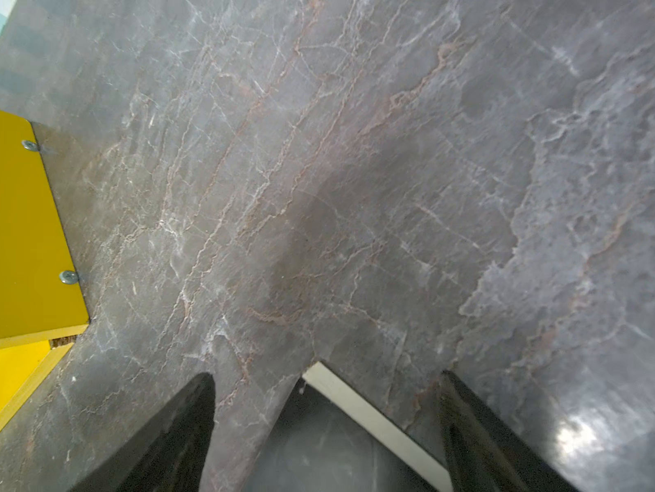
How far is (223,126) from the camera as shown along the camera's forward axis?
0.15m

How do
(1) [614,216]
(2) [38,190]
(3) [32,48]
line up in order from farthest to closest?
1. (3) [32,48]
2. (2) [38,190]
3. (1) [614,216]

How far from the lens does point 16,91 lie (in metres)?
0.26

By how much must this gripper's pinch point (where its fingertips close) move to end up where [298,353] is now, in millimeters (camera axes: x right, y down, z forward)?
(-11, -3, 26)

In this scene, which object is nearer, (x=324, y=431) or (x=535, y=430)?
(x=535, y=430)

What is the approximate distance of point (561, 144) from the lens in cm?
8.6

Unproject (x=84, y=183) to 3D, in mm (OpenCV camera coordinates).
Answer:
(-178, -43, 198)

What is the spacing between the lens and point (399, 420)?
10.3 cm

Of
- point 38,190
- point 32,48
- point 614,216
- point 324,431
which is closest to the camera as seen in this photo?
point 614,216

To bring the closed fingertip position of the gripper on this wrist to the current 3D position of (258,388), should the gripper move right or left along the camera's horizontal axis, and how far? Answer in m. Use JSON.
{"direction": "left", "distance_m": 0.030}

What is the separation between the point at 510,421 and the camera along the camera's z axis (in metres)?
0.09

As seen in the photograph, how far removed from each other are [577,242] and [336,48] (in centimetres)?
11.6

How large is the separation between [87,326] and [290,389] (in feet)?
0.52

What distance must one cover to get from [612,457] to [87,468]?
0.27 metres

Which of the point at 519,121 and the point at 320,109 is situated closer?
the point at 519,121

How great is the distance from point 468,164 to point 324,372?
3.71 inches

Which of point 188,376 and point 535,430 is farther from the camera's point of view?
point 188,376

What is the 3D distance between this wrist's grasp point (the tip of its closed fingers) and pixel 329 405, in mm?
23

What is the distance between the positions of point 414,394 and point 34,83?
1.257ft

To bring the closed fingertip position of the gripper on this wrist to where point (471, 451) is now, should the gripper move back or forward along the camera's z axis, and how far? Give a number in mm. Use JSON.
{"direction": "back", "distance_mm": 24}

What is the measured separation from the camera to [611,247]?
8.0 centimetres

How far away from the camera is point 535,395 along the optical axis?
86 millimetres

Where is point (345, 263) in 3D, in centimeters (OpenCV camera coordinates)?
(0.7, 0.7, 11.5)

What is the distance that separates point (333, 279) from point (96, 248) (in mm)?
176

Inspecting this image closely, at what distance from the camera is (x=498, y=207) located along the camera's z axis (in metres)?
0.09

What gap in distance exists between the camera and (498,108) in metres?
0.09

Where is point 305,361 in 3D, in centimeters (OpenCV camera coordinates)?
(-1.0, 4.7, 12.0)
